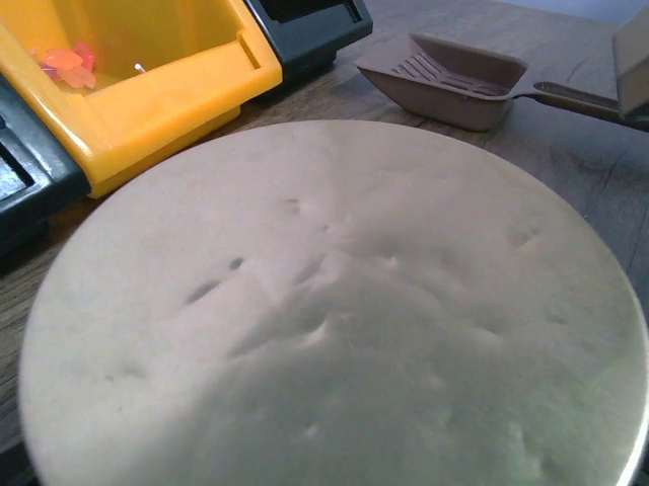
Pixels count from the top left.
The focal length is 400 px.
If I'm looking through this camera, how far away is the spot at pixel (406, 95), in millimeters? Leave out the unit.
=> 243
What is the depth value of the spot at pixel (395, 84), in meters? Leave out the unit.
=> 0.241
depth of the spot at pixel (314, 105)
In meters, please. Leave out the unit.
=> 0.253
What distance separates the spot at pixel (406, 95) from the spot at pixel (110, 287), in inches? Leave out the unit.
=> 9.0
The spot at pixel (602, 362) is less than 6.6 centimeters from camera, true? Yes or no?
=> yes
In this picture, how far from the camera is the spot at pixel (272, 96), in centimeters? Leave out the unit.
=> 25.9
